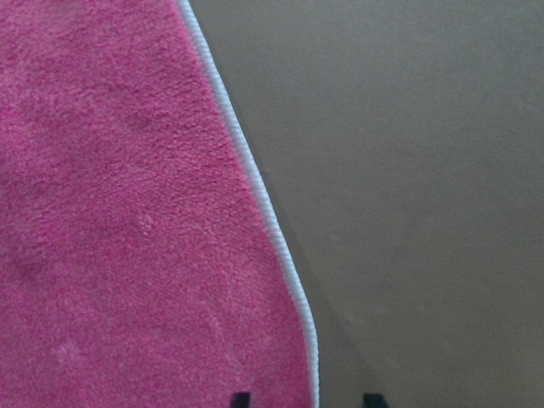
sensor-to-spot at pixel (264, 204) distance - 17 centimetres.
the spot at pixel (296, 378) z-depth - 17 centimetres.
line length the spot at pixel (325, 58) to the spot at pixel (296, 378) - 14 centimetres.
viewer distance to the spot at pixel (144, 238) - 18 centimetres.
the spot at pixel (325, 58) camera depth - 17 centimetres.
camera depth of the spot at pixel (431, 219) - 16 centimetres.
